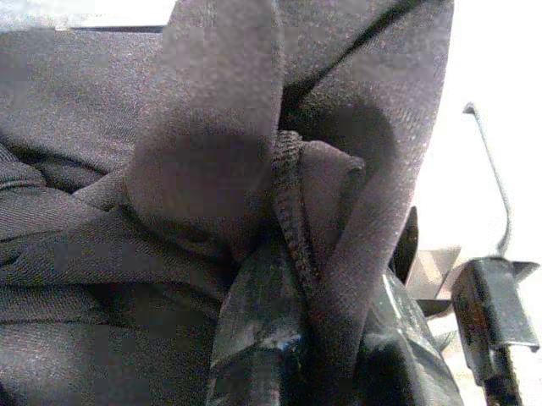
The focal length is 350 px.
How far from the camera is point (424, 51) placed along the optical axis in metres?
0.061

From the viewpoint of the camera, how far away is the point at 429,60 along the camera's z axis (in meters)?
0.060

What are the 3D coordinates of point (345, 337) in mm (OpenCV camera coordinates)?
(12, 23, 58)

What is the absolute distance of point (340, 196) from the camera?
0.200ft

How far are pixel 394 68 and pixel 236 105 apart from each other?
1.13 inches

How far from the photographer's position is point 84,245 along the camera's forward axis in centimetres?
8.4

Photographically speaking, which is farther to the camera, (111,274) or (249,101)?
(111,274)

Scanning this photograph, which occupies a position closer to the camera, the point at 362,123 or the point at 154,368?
the point at 362,123

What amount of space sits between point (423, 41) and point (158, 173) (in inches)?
2.17

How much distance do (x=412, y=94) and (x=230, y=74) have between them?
31 mm

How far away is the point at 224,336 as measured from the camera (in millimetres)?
61

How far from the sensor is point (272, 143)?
64 mm

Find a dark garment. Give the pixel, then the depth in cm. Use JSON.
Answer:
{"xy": [212, 170], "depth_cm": 6.7}

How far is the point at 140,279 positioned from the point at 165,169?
0.105 ft

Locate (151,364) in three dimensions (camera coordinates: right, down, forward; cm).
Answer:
(-3.1, 4.1, 8.7)

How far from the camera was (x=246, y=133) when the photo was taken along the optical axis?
6.2 centimetres

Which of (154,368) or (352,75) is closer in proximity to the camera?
(352,75)

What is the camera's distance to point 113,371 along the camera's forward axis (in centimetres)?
8.3
